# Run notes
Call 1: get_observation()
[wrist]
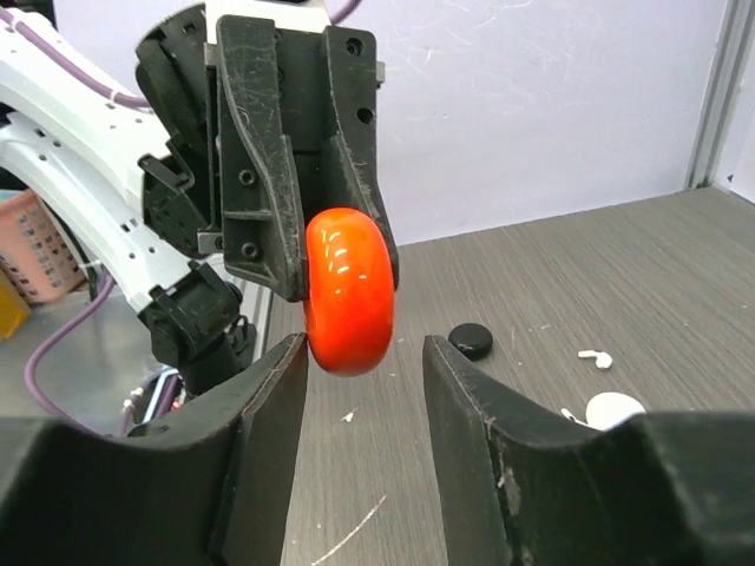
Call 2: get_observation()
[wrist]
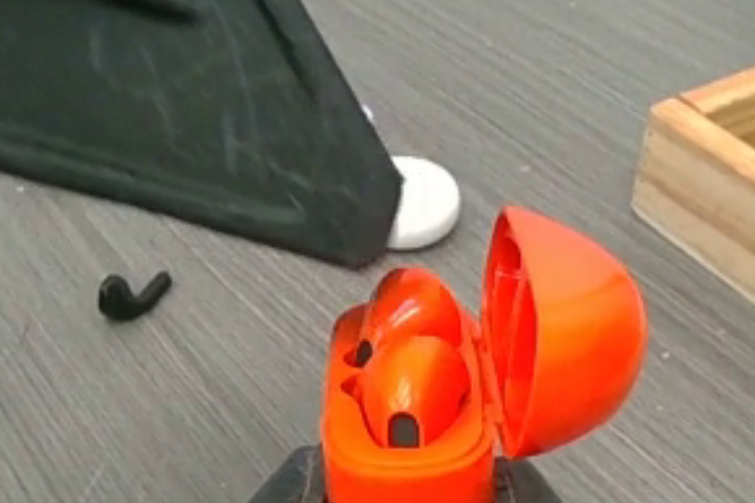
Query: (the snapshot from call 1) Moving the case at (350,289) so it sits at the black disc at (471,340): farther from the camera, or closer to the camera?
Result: Farther.
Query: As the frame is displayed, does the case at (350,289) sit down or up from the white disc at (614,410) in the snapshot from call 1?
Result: Up.
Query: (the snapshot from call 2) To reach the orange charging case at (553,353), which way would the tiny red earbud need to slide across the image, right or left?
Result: Right.
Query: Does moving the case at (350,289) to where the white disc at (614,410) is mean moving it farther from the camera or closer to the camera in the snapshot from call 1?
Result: Farther.
